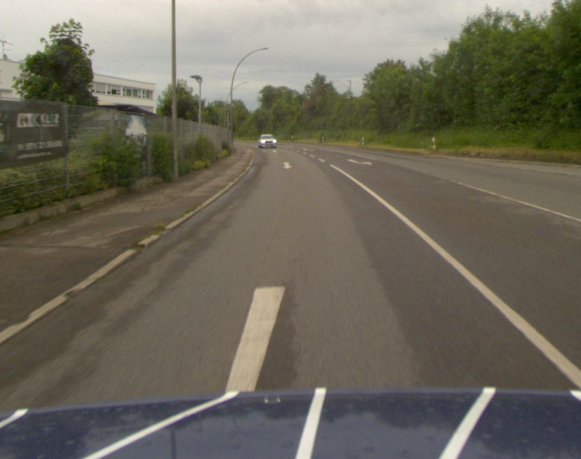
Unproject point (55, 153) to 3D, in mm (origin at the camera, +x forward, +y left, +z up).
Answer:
(9442, 4315, 1447)

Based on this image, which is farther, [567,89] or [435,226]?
[567,89]

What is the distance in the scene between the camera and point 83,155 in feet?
36.9

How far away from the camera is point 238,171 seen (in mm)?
22599

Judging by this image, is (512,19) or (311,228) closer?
(311,228)

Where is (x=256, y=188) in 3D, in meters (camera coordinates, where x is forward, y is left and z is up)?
(15.93, 1.00, 1.34)

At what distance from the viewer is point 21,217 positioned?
863cm

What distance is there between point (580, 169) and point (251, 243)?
49.2 feet

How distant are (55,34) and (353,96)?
209 ft

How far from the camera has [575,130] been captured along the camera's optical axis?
22.5m

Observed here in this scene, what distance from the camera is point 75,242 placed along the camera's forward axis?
818 centimetres

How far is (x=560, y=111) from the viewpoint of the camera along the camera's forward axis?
23349 millimetres

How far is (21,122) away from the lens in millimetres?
8362

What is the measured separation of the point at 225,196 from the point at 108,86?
69.5 m

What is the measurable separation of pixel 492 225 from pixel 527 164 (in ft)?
46.2

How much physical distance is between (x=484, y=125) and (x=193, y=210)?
25.0 meters

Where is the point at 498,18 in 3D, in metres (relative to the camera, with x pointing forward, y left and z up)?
(32.24, -14.73, 14.67)

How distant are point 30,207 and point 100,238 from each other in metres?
1.54

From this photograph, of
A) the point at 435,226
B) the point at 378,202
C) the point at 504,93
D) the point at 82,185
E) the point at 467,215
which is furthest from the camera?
the point at 504,93

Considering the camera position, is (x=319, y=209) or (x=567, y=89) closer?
(x=319, y=209)

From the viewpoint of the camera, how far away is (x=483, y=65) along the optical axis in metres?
29.1

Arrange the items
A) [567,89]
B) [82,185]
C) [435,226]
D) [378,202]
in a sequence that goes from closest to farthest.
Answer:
[435,226], [82,185], [378,202], [567,89]

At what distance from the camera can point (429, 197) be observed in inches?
474
